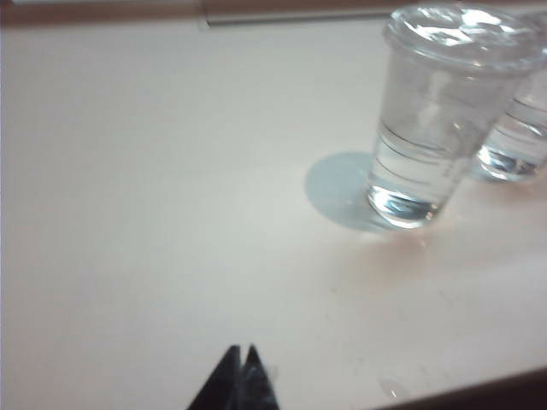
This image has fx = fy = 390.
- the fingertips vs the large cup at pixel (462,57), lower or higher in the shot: lower
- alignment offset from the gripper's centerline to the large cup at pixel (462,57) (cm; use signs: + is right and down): (10.7, -4.7)
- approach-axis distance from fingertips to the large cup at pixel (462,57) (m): 0.163
